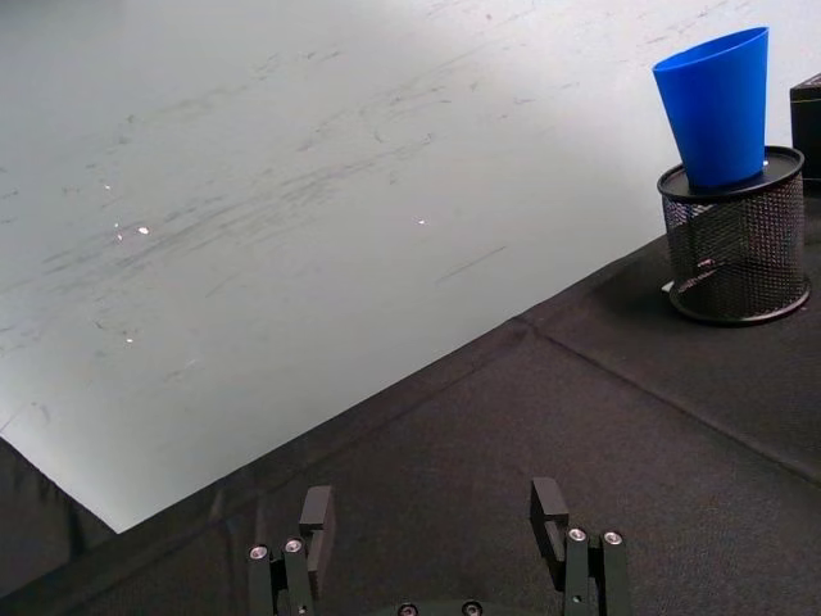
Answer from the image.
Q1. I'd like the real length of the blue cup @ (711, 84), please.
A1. 9.3 cm.

